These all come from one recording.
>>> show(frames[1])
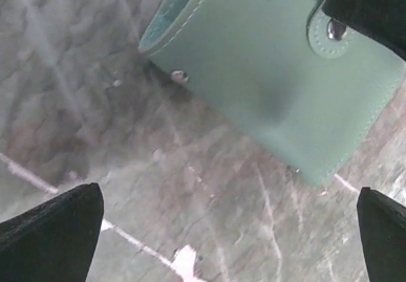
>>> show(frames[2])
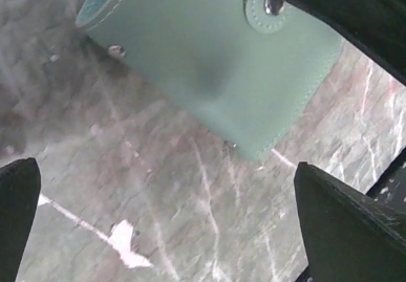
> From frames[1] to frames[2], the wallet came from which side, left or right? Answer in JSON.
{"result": "right"}
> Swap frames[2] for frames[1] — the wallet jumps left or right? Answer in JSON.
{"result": "right"}
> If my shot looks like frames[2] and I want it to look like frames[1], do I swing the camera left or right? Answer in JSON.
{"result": "left"}
